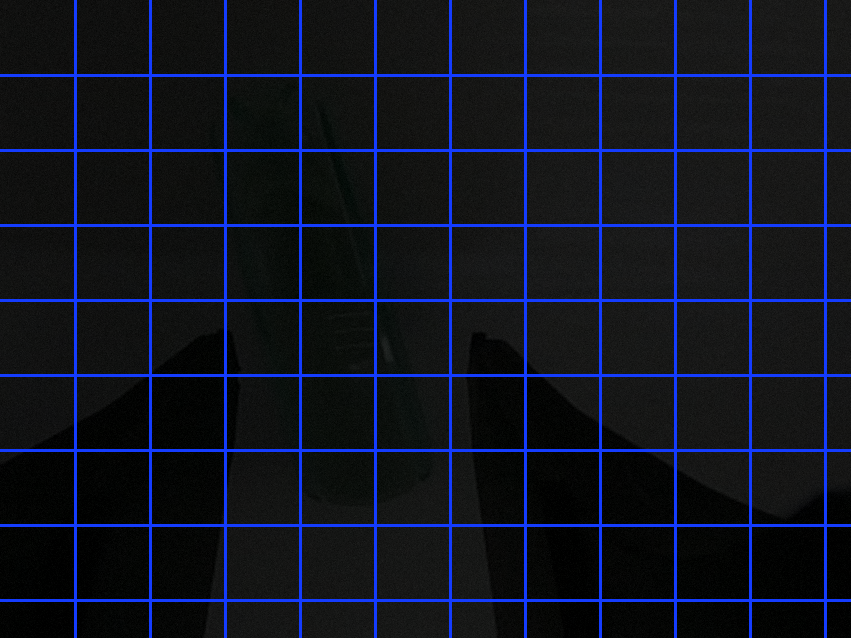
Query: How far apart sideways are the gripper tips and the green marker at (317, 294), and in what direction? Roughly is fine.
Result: Something like 6 millimeters left.
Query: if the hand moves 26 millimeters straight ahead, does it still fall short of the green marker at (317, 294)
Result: nope
